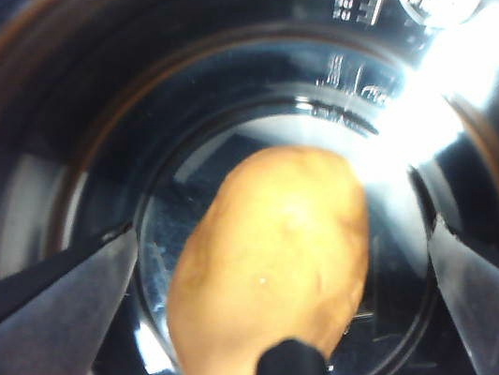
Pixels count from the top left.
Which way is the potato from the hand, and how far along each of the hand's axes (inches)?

0.1 inches to the left, 0.1 inches down and 0.7 inches back to reach the potato.

